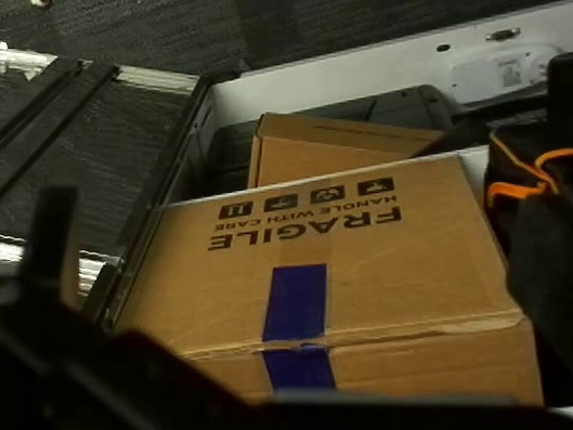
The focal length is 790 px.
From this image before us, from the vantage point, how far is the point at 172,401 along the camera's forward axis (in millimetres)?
86

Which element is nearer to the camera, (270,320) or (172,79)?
(270,320)

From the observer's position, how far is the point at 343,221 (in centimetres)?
79.1

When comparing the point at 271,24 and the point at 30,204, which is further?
the point at 271,24

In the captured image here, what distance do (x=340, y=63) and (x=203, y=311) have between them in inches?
28.44

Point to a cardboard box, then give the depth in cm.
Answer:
[354, 236], 75.9 cm

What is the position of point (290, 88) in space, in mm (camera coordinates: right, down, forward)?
(5, -209, 1329)

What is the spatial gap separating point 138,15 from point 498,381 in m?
1.062

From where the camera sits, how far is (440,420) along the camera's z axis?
9.8cm

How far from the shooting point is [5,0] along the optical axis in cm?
144.9

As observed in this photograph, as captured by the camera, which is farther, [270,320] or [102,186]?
[102,186]

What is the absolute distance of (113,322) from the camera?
0.684m

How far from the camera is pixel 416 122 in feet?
4.002

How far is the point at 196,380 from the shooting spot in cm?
9.0

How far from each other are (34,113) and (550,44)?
78.5cm

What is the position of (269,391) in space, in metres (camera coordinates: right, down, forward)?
(-0.015, 0.136, 0.626)

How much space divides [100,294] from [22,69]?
0.718 metres

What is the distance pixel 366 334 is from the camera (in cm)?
61.9
